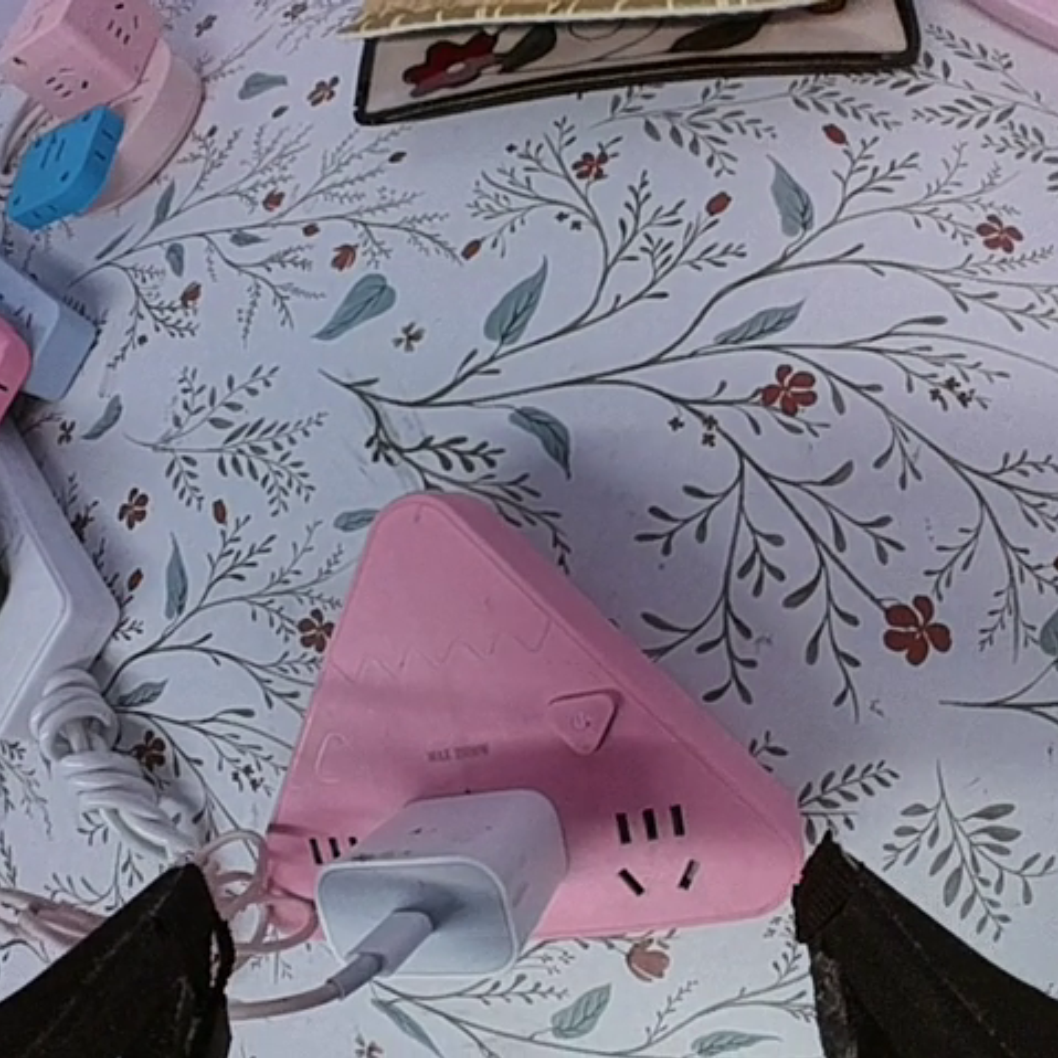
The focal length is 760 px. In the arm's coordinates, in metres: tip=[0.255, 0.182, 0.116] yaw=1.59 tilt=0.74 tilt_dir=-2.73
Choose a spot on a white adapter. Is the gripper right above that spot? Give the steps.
White adapter: pixel (478, 862)
Going straight down, the gripper lands at: (617, 824)
Offset right in the image ≈ -0.018 m
Offset up in the image ≈ -0.001 m
Image right, in the arm's axes = (cos(yaw), sin(yaw)) = (cos(1.59), sin(1.59)) = (-0.019, 1.000)
Image up, in the arm's axes = (-sin(yaw), cos(yaw)) = (-1.000, -0.019)
Move = offset right * image right + offset up * image up = -0.018 * (-0.019, 1.000) + (-0.001) * (-1.000, -0.019) = (0.001, -0.018) m
Goal = tip + move = (0.255, 0.182) + (0.001, -0.018) = (0.256, 0.164) m
Distance to move = sqrt(0.001^2 + (-0.018)^2) = 0.018 m
Lined up (within 0.02 m)? 0.018 < 0.02, so yes
